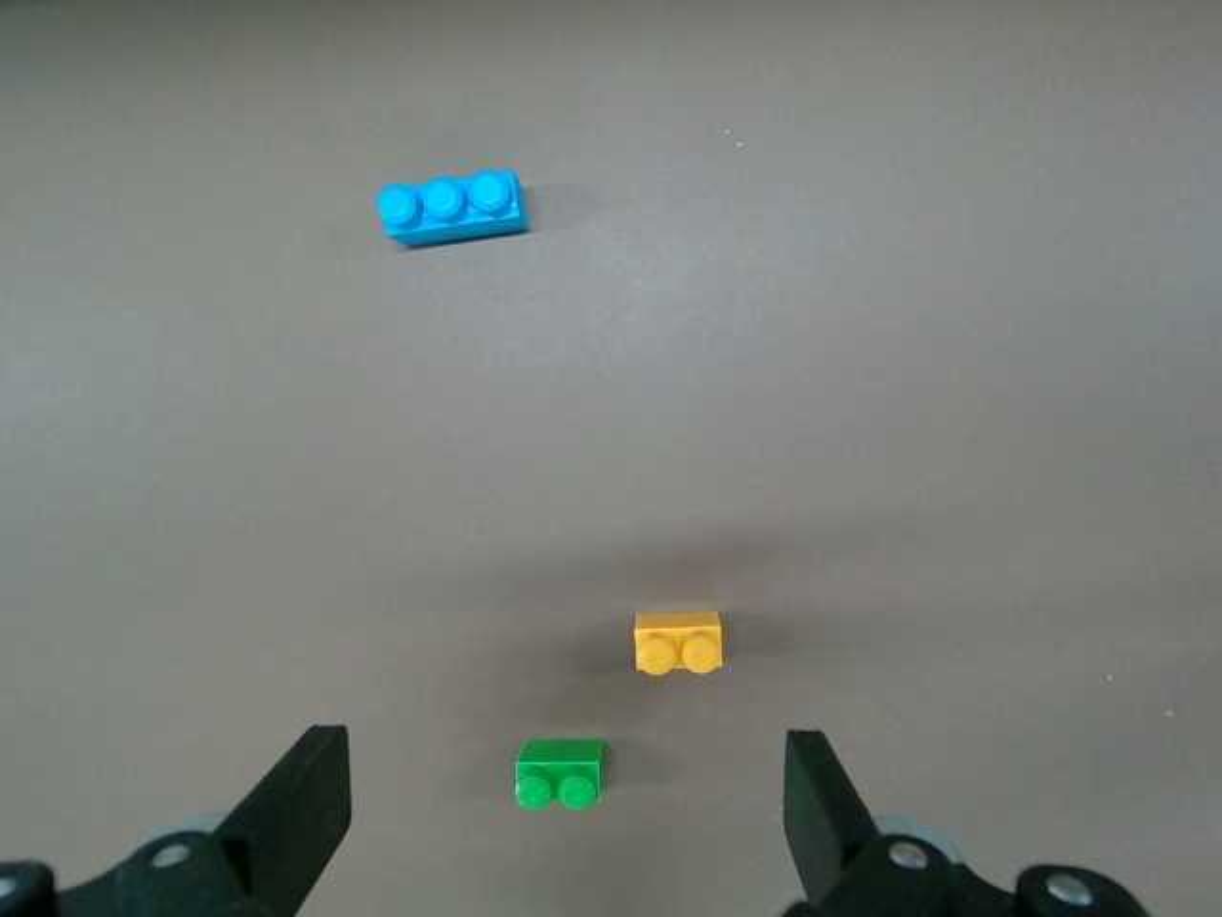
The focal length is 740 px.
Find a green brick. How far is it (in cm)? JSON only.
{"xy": [564, 774], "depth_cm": 53.7}
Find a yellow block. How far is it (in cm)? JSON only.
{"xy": [678, 640], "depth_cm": 53.7}
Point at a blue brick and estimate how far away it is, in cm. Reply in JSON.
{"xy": [453, 203], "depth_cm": 49.1}
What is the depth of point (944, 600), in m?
0.559
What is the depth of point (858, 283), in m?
0.532
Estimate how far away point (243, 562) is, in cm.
57.9
